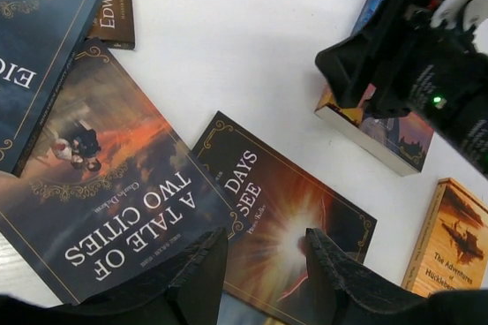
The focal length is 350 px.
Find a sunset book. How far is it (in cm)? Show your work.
Pixel: (112, 195)
Edge pixels: (20, 253), (172, 129)
Size in pixels = √((172 − 20)² + (253 − 129)²) = 196 px
Physical size ≈ 14.4 cm
Depth = focal length × physical size ÷ size in pixels = 350 × 14.4 ÷ 196 = 25.7 cm
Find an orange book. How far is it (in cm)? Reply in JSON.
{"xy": [451, 251], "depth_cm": 43.4}
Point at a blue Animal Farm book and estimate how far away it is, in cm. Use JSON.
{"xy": [43, 17], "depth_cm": 26.2}
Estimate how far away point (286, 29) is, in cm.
39.2
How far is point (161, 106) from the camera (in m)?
0.322
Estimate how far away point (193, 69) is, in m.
0.340
